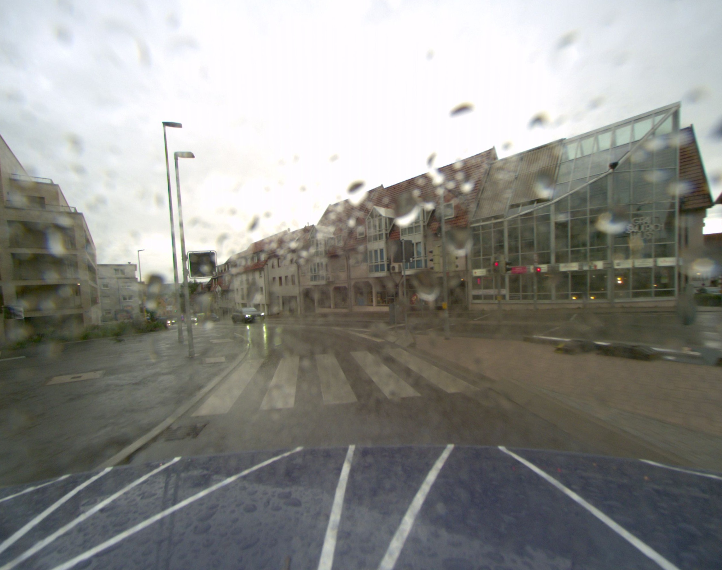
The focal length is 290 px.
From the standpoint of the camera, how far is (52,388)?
5862 mm

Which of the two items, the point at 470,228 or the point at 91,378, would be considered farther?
the point at 470,228

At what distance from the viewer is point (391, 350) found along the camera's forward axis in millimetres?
8691

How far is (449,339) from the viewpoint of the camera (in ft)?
32.1

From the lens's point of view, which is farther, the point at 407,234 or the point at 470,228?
the point at 407,234

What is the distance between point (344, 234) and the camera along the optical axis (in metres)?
32.5

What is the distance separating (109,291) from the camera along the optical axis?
57401 mm

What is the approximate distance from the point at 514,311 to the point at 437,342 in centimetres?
1301

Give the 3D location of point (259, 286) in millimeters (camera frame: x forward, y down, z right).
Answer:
(48860, 275, -17290)

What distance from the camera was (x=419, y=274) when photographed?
24335 mm

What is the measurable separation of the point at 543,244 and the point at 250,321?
23687 millimetres

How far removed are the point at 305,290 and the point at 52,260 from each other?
85.6 feet

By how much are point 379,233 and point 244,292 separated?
37238 mm

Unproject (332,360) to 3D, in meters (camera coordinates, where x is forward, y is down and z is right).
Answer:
(7.72, 2.04, -0.80)

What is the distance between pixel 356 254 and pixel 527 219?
16.0 m

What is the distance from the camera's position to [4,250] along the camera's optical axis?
24.7 metres

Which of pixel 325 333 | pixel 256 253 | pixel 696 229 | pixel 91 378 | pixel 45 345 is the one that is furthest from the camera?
pixel 256 253

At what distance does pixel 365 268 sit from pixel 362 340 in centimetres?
1914

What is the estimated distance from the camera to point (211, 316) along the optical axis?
4019cm

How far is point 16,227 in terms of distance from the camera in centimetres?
2695

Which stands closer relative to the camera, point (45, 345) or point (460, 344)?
point (460, 344)

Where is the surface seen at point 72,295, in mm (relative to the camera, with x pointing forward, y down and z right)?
(30864, 1185, -31548)

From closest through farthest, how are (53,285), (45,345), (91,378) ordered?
(91,378) → (45,345) → (53,285)
